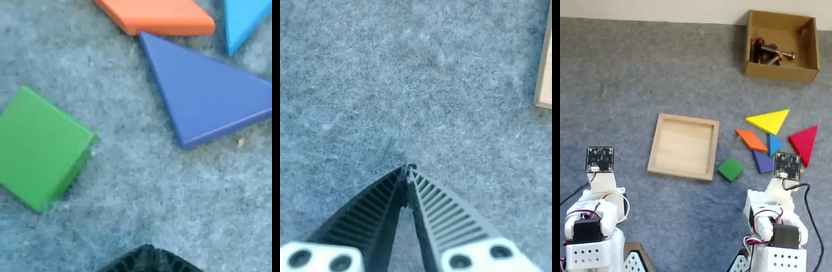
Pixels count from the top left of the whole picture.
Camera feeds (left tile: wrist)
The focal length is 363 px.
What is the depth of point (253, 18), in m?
0.137
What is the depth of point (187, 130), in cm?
13.1
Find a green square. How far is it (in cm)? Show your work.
Location: (34, 148)
Edge pixels: (7, 189), (63, 111)
Apparent size = √((63 − 7)² + (189 − 111)²) = 96 px
True size ≈ 3.4 cm
Depth = focal length × true size / apparent size = 363 × 3.4 / 96 = 12.9 cm
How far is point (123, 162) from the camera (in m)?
0.140
